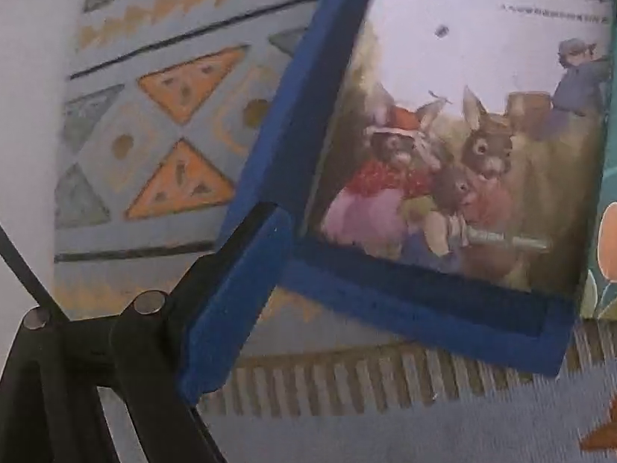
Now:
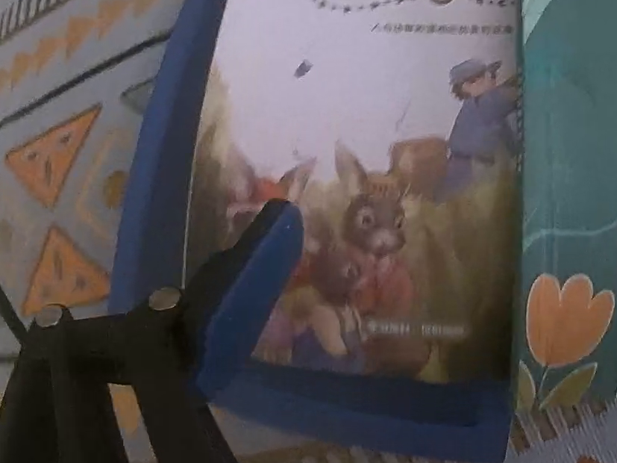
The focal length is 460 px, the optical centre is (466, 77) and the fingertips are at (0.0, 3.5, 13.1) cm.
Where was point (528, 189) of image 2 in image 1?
[610, 140]
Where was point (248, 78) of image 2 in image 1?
[396, 33]
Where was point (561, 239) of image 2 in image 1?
out of view
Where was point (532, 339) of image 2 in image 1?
[601, 255]
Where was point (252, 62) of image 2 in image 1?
[400, 21]
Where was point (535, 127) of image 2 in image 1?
out of view
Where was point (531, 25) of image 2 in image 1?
out of view
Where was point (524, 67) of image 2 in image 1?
[615, 49]
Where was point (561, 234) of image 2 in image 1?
out of view
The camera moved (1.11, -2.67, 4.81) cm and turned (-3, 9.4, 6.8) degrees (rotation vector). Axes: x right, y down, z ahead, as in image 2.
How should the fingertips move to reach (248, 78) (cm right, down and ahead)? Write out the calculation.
Match in image 1: (396, 33)
Lens distortion: too large to triangulate
Estimated depth: about 16.2 cm
Right of the camera: about -8.3 cm
Down from the camera: about 0.0 cm
Offset = (right, down, depth) - fingertips = (-8.3, 0.0, 16.2) - (0.0, 3.5, 13.1) = (-8.3, -3.5, 3.1) cm
Is that point where the fingertips would close? no
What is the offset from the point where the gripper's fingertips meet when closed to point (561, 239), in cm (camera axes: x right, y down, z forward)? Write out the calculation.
Match in image 1: out of view, so can't triangulate
Estimated depth: about 13.7 cm
Right of the camera: about 3.0 cm
Down from the camera: about 5.1 cm
Offset = (right, down, depth) - fingertips = (3.0, 5.1, 13.7) - (0.0, 3.5, 13.1) = (3.0, 1.6, 0.6) cm
Is that point where the fingertips would close? maybe
